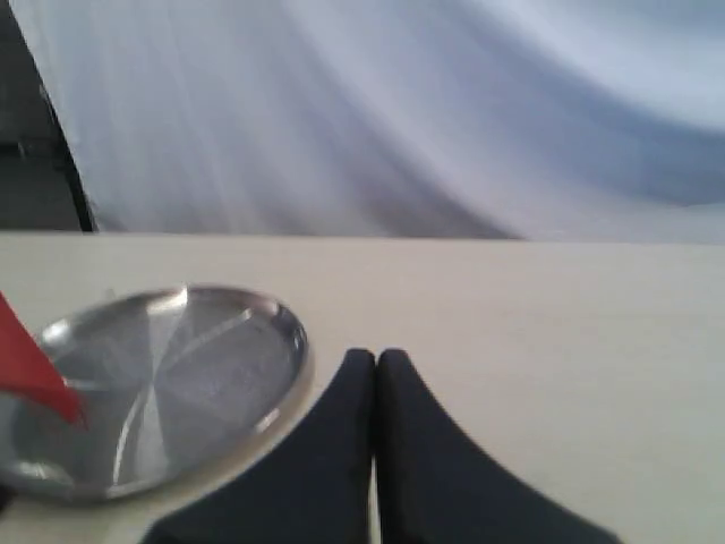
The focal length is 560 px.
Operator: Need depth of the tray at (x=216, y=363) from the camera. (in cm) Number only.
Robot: 48.6
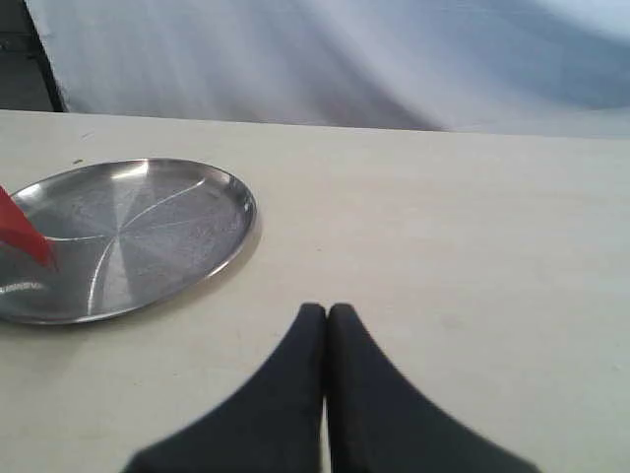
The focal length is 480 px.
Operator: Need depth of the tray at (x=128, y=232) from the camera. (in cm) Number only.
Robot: 46.4
